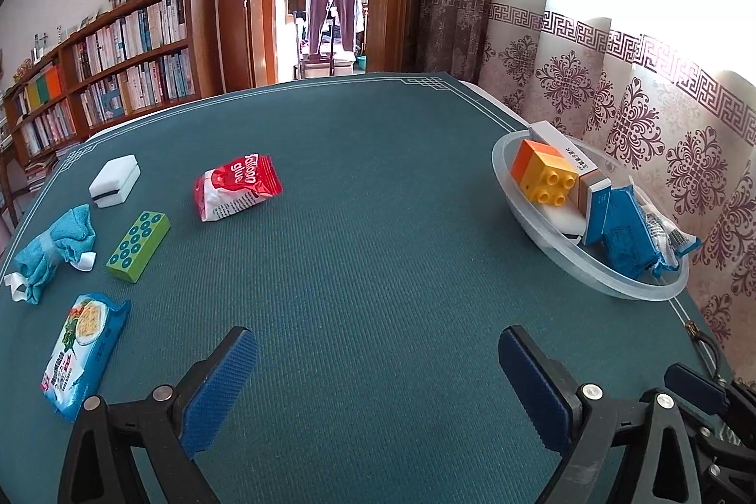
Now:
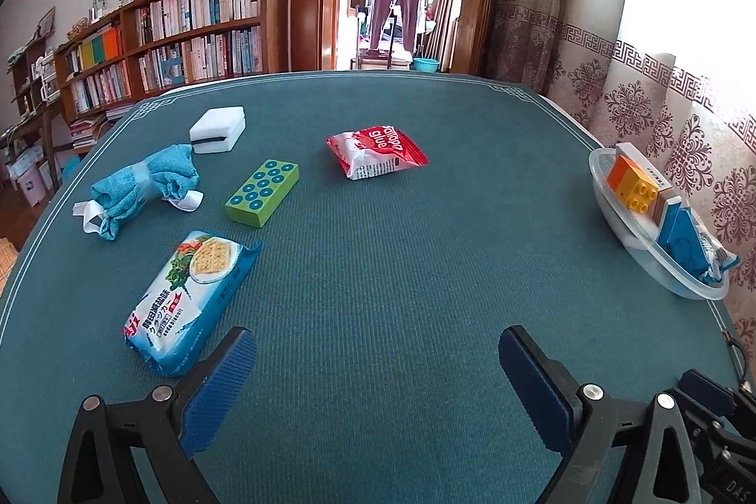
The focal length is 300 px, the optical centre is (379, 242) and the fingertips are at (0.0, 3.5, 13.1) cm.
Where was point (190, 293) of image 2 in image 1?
[76, 354]
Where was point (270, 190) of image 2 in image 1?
[139, 245]
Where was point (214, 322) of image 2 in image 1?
[100, 375]
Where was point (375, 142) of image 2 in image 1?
[234, 176]
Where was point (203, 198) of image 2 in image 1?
[96, 257]
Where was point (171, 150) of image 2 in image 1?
[67, 216]
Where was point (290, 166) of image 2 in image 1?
[158, 216]
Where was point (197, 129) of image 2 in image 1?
[95, 185]
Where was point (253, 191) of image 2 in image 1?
[127, 248]
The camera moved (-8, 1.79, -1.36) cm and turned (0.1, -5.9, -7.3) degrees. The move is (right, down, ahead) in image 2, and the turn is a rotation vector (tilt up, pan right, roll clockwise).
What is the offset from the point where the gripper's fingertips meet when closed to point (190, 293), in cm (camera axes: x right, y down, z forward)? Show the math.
In image 1: (76, 354)
Lens distortion: too large to triangulate
Depth by eye ≈ 12.9 cm
Right of the camera ≈ -9.6 cm
Down from the camera ≈ 2.6 cm
Offset = (right, down, depth) - fingertips = (-9.6, 2.6, 12.9) - (0.0, 3.5, 13.1) = (-9.6, -0.9, -0.2) cm
Is that point where the fingertips would close? no
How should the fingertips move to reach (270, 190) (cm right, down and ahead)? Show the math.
In image 1: (139, 245)
Lens distortion: too large to triangulate
Depth by eye ≈ 19.7 cm
Right of the camera ≈ -7.5 cm
Down from the camera ≈ -3.6 cm
Offset = (right, down, depth) - fingertips = (-7.5, -3.6, 19.7) - (0.0, 3.5, 13.1) = (-7.5, -7.1, 6.6) cm
Is that point where the fingertips would close? no
